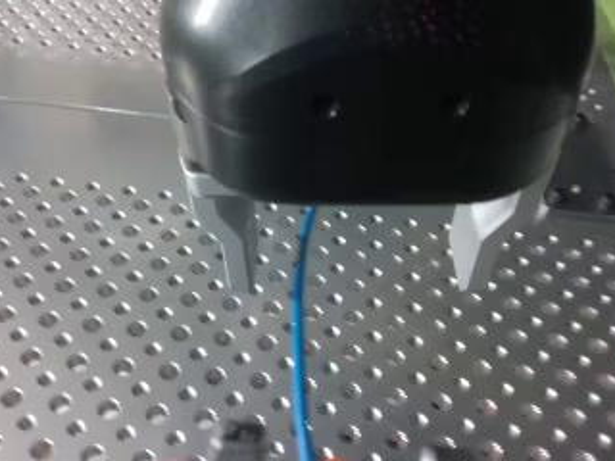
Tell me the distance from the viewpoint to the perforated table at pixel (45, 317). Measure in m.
Maybe 0.271 m.

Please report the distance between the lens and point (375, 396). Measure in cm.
I'd say 25.4 cm.

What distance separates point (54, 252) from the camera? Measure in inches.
It's roughly 11.6 in from the lens.

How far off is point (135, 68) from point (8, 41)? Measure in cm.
Just about 9.6 cm.

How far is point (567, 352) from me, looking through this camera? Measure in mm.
It's roughly 278 mm from the lens.

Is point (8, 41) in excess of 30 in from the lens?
no

